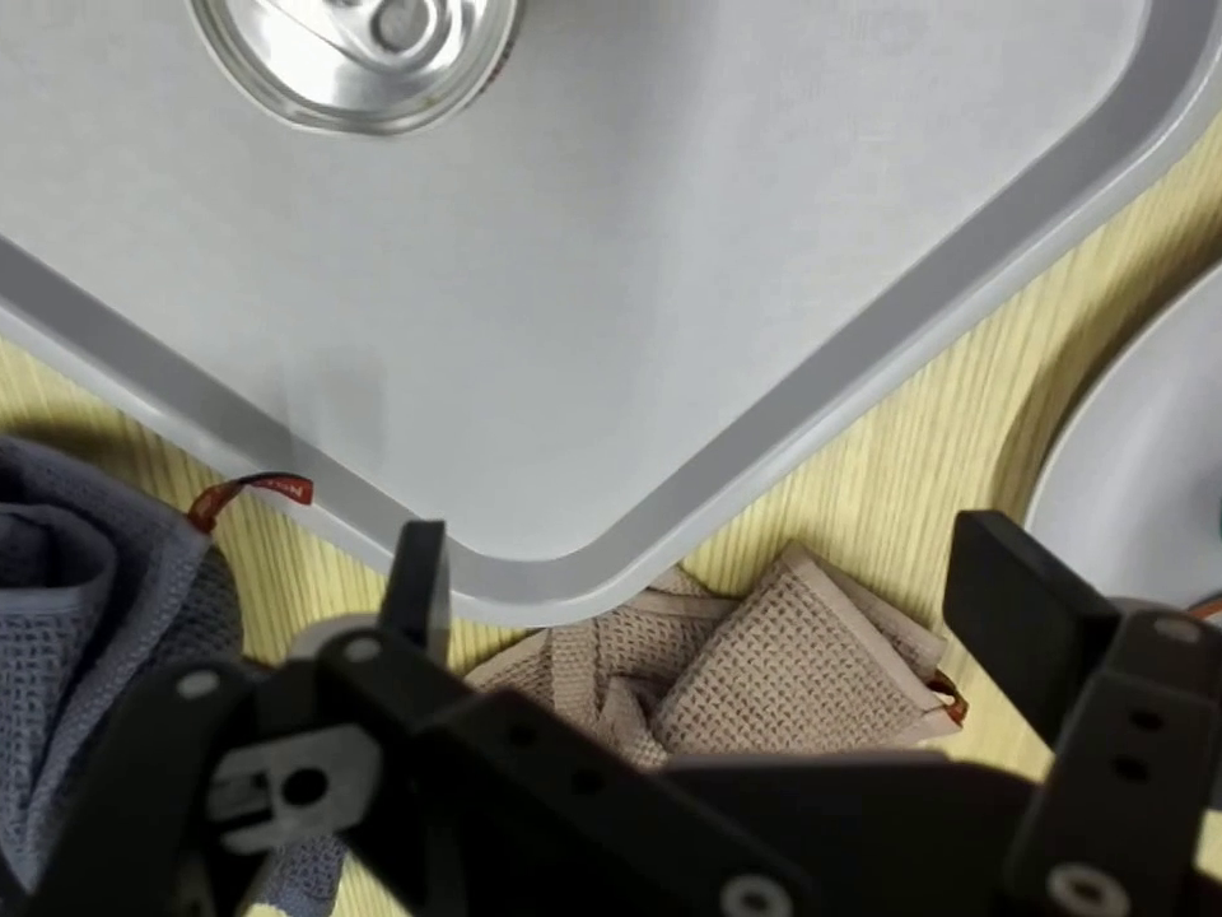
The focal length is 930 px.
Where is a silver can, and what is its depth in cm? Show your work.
Position in the image: (371, 68)
Edge pixels: (223, 68), (499, 68)
Size in pixels = 499 - 223 = 276 px
Actual size ~ 4.5 cm
Depth = focal length * actual size / size in pixels = 930 * 4.5 / 276 = 15.2 cm
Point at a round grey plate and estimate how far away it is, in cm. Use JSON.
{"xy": [1213, 390], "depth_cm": 29.5}
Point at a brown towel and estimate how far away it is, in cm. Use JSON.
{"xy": [789, 670], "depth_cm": 32.6}
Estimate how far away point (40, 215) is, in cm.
27.8
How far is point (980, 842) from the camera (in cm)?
8.3
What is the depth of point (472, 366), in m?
0.300
